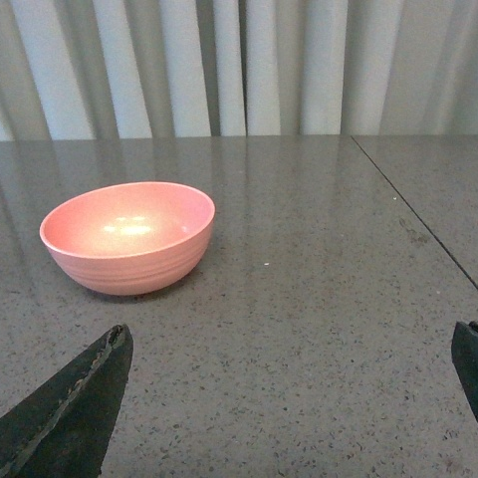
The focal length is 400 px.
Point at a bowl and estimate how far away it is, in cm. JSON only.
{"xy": [124, 239], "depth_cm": 37.6}
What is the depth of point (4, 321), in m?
0.295
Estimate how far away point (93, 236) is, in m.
0.359
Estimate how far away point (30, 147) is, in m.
0.684
